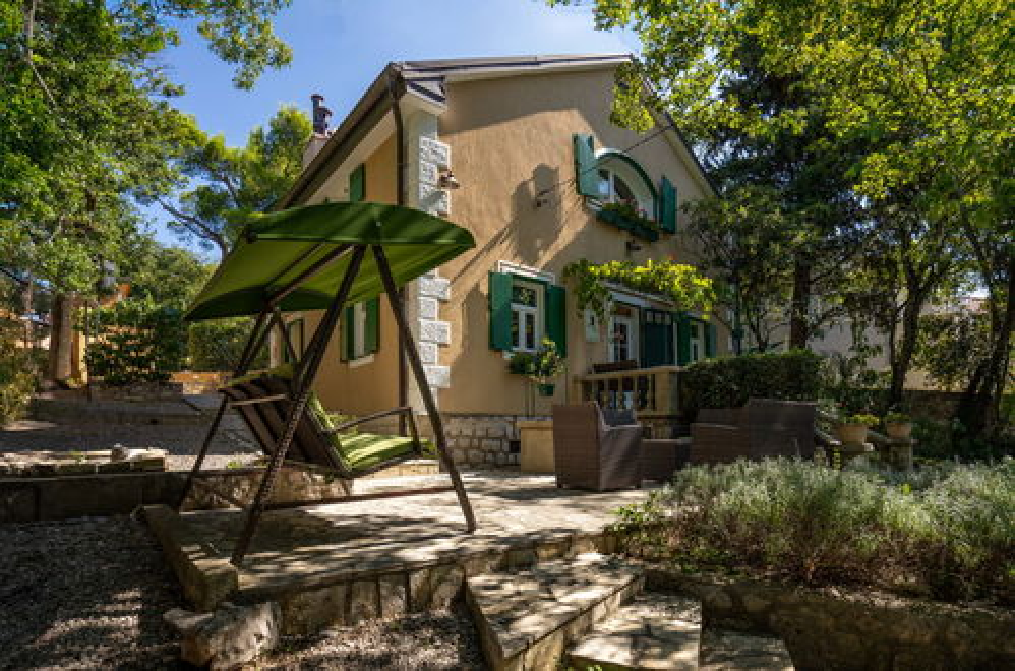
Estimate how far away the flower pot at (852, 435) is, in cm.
742.6
